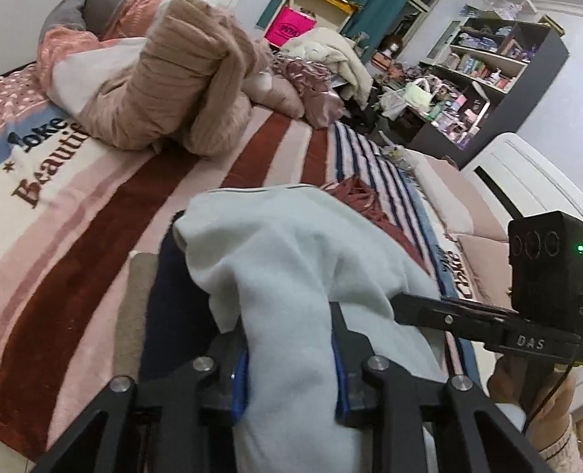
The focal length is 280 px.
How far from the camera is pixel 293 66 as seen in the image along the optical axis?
887mm

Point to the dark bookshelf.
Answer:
(504, 66)

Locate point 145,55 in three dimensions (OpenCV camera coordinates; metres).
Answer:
(-0.194, -0.242, 0.280)

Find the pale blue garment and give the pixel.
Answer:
[294,277]

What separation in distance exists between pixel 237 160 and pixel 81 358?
1.539 feet

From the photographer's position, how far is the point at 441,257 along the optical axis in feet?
2.676

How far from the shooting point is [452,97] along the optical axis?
1853 mm

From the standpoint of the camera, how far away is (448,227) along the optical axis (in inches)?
40.28

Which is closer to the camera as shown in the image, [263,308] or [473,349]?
[263,308]

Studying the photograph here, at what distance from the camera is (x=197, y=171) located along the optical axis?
0.461 metres

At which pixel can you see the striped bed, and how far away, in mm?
(64, 258), 242 mm

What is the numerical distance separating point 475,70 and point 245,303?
2510mm

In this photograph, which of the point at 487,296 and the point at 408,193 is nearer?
the point at 487,296

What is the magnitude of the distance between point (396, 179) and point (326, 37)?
113.3 centimetres

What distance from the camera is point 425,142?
4.915 feet

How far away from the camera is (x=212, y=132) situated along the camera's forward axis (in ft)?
1.418

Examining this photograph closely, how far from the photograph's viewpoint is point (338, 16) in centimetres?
207.5

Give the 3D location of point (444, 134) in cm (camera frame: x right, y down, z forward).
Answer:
(94.1, -63.1, 146.6)

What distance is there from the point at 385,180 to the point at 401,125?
0.879 meters

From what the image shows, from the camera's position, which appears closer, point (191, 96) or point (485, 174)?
point (191, 96)
